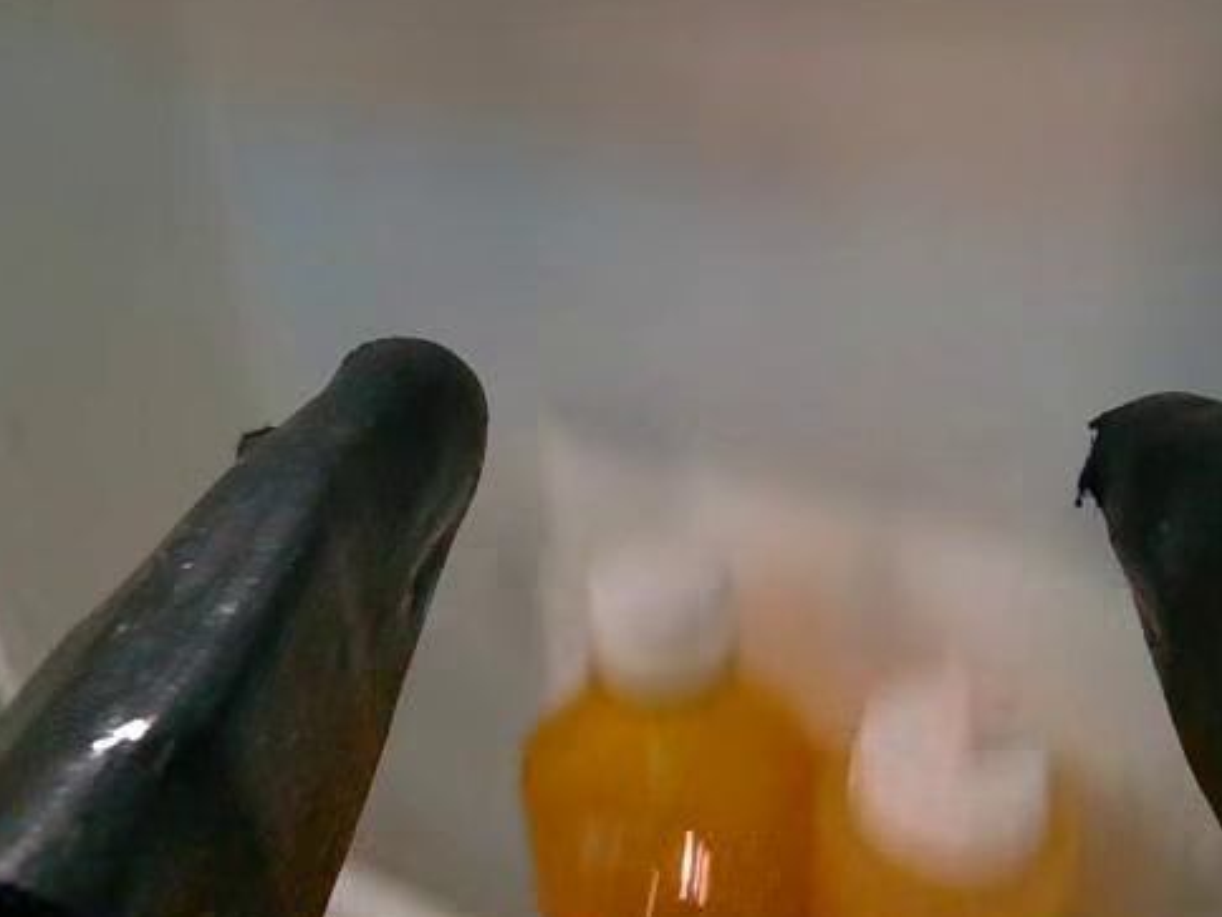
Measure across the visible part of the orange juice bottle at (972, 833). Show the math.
Physical size ~ 4.3 cm
Endpoints: (819, 833), (1076, 833)
Apparent size = 1076 - 819 = 257 px
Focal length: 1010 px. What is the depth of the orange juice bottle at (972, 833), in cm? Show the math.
Distance = focal length * physical size / apparent size = 1010 * 4.3 / 257 = 16.9 cm
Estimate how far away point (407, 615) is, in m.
0.080
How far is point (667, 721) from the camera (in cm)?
18.3
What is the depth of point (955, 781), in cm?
16.0
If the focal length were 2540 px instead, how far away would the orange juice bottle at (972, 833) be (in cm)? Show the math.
Distance = focal length * physical size / apparent size = 2540 * 4.3 / 257 = 42.5 cm
